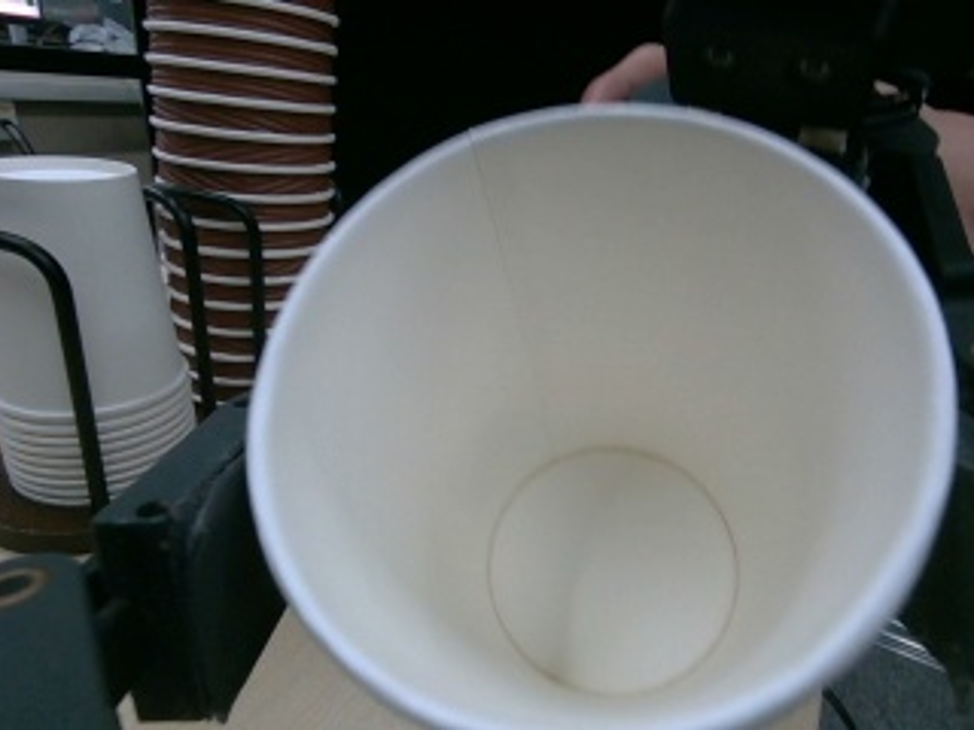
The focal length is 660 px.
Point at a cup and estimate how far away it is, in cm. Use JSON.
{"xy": [595, 424], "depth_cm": 11.9}
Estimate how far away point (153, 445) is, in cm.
28.2
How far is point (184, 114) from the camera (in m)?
0.307
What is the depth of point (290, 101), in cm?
31.4
